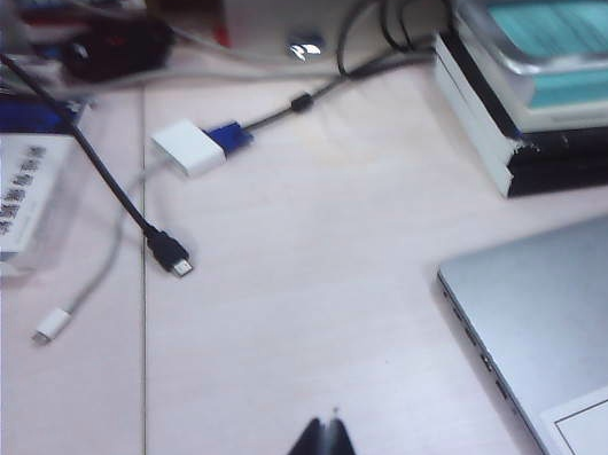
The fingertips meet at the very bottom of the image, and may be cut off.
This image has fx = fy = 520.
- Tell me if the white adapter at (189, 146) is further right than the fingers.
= nope
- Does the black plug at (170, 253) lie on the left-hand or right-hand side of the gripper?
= left
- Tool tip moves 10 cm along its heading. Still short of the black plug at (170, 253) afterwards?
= yep
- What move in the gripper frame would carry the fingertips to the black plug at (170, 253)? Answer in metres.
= left: 0.151, down: 0.131, forward: 0.274
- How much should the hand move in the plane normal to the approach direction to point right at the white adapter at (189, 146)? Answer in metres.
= left: 0.166, down: 0.086
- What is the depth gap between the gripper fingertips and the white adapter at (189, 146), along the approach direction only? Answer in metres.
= 0.390
